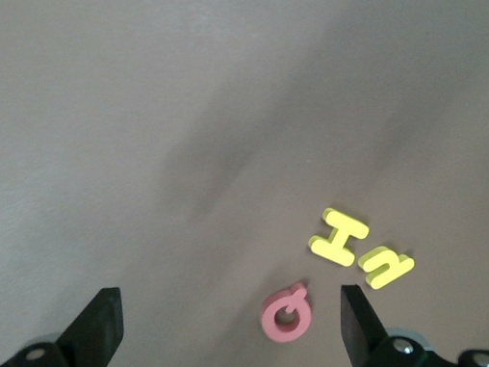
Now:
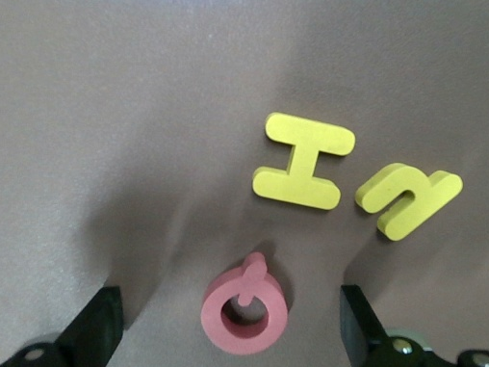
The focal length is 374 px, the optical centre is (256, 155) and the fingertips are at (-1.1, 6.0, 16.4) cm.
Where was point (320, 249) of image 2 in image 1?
[335, 287]
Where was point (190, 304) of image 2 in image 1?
[253, 308]
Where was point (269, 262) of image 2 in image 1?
[307, 289]
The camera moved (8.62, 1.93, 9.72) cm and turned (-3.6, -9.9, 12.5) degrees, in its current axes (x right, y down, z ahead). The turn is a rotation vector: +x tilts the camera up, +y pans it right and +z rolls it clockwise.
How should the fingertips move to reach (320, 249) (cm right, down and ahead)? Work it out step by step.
Same point in image 1: (335, 287)
Lens distortion: small
Corrected for the turn = (335, 287) rotated by (3.6, 9.9, -12.5) degrees = (429, 240)
Disparity in x = 429 - 320 = 109 px
Pixels from centre = 429 - 256 = 173 px
Depth = (focal length * move right - pixels from centre * move ahead) / disparity = (374 * 8.62 - 173 * 9.72) / 109 = (3223.88 - 1681.56) / 109 = 1542.32 / 109 = 14.1 cm
Right of the camera = (x - centre x) * depth / focal length = (320 - 256) * 14.1 / 374 = 2.4 cm
Down from the camera = (y - centre y) * depth / focal length = (249 - 155) * 14.1 / 374 = 3.5 cm
From the fingertips = (right, down, depth) - fingertips = (2.4, 3.5, 14.1) - (-1.1, 6.0, 16.4) = (3.5, -2.5, -2.3) cm
Between the fingers? no
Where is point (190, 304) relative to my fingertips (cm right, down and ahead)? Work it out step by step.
Same point in image 1: (253, 308)
Lens distortion: small
Corrected for the turn = (253, 308) rotated by (3.6, 9.9, -12.5) degrees = (348, 274)
Disparity in x = 348 - 190 = 158 px
Pixels from centre = 348 - 256 = 92 px
Depth = (focal length * move right - pixels from centre * move ahead) / disparity = (374 * 8.62 - 92 * 9.72) / 158 = (3223.88 - 894.24) / 158 = 2329.64 / 158 = 14.7 cm
Right of the camera = (x - centre x) * depth / focal length = (190 - 256) * 14.7 / 374 = -2.6 cm
Down from the camera = (y - centre y) * depth / focal length = (304 - 155) * 14.7 / 374 = 5.9 cm
From the fingertips = (right, down, depth) - fingertips = (-2.6, 5.9, 14.7) - (-1.1, 6.0, 16.4) = (-1.5, -0.1, -1.7) cm
Between the fingers? yes
